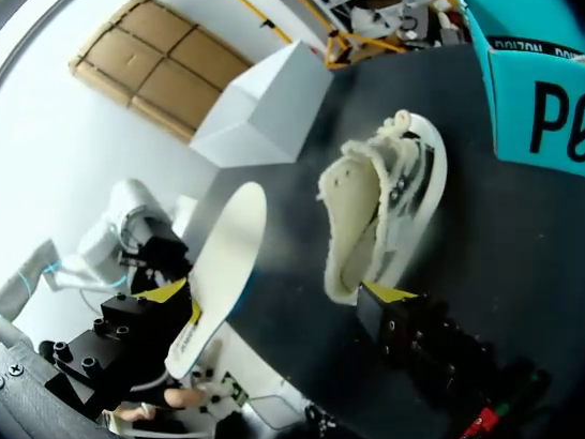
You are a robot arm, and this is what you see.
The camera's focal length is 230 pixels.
Between the shoe near (383,193) and the point at (407,55), the more distant from the lens is the point at (407,55).
Measured from the camera, the closer of the point at (124,64) and the point at (371,51) is the point at (124,64).
The distance from the camera to the point at (243,367) minus the distance to the point at (321,384) comes out to 1.01 meters.
The point at (259,372) sits deeper in the scene than the point at (424,235), by 0.92 meters.
The shoe near (383,193) and the point at (371,51) sit about 2.24 meters from each other.
